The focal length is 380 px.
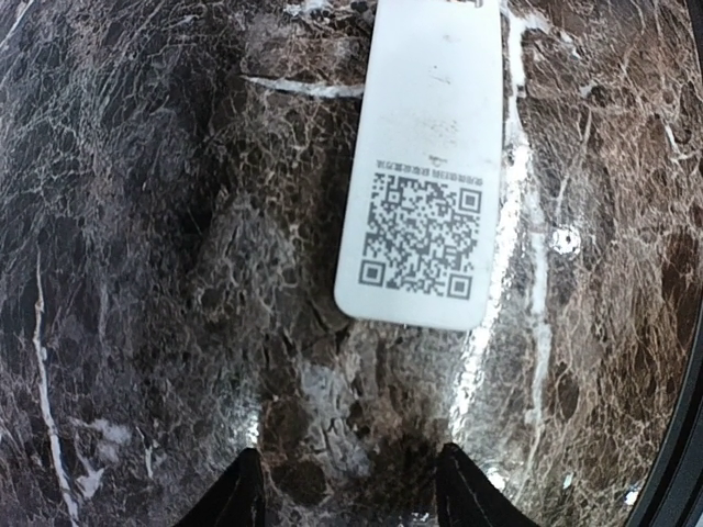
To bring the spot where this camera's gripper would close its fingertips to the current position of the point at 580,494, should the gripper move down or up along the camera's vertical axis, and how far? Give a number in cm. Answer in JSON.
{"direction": "down", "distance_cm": 2.6}

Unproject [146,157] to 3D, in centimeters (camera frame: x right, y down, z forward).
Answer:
(-6.3, -3.4, 10.6)

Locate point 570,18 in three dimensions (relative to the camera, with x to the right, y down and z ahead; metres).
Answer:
(0.088, -0.095, 0.104)

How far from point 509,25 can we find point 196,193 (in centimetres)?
12.0

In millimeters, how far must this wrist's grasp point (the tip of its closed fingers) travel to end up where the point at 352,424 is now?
12

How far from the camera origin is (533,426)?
0.098 metres

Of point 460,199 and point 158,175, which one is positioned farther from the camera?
point 158,175

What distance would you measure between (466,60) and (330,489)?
125 mm

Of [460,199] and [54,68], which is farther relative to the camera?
[54,68]

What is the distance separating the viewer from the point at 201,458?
0.101 m

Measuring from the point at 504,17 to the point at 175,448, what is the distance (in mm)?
183

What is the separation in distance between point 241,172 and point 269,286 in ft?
0.111

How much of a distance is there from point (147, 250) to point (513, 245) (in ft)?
0.358

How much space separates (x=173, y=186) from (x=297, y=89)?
48 millimetres

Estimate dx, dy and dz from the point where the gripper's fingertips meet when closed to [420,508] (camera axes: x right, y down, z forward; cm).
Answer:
(2.2, 2.1, 0.6)

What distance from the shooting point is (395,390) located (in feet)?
0.329

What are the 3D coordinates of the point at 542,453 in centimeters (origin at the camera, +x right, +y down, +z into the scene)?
(6.3, 6.0, 9.8)

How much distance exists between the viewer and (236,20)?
0.355 feet

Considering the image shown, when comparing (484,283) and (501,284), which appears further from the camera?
(501,284)

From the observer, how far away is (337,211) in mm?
103

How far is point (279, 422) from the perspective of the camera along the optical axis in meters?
0.101

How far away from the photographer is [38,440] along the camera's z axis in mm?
103

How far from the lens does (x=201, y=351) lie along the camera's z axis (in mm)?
103

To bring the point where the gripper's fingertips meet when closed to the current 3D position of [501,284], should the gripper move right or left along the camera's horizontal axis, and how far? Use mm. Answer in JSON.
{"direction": "right", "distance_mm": 43}

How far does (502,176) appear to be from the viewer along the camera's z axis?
4.03 inches
